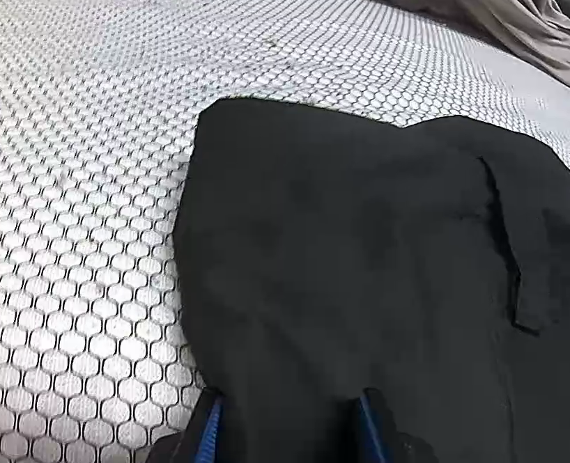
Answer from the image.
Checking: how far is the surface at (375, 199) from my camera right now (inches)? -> 6.9
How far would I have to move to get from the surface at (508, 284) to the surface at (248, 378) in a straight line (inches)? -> 5.0
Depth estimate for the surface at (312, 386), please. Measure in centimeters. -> 11.6
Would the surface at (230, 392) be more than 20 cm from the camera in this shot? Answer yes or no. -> No
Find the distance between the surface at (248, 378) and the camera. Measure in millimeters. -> 113
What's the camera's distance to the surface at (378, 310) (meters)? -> 0.142
